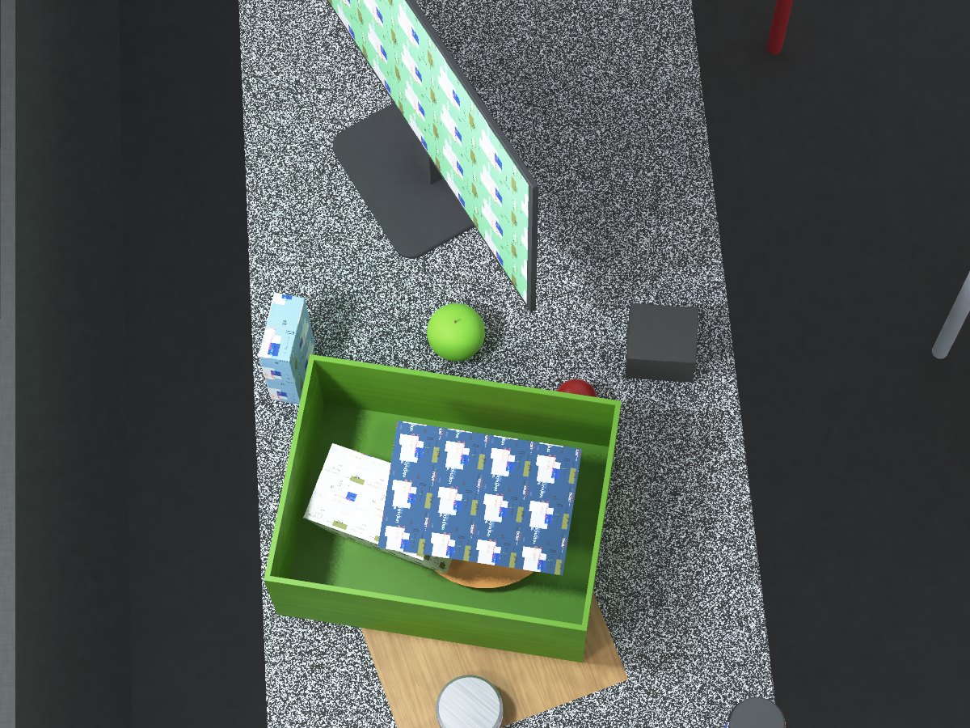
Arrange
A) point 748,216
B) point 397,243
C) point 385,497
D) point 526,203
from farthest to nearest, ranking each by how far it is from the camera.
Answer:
point 748,216 > point 397,243 > point 385,497 > point 526,203

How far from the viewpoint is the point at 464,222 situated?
10.211 ft

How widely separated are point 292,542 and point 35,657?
14.48 inches

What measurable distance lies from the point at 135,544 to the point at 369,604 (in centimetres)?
111.9

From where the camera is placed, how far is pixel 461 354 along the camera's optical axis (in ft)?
9.86

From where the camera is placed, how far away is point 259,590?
149.45 inches

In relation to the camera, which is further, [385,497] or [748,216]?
[748,216]

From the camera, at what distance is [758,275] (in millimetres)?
3985

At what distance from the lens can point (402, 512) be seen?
9.230 ft

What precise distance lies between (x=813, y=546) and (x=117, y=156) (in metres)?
1.40

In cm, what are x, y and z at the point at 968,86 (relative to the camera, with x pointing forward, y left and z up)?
(411.1, -88.0, 50.5)

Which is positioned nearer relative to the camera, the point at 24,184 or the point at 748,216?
the point at 24,184

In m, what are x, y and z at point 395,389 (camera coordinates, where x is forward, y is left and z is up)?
(2.928, 0.116, -0.033)

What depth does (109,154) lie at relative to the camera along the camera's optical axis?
12.898 feet

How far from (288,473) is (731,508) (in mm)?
593

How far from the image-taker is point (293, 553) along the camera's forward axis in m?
2.94

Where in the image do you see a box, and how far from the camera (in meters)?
(286,348), 2.882 meters

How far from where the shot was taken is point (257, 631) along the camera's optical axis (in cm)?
377.1

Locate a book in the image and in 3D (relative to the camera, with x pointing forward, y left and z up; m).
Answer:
[479, 497], at (2.819, 0.007, -0.167)
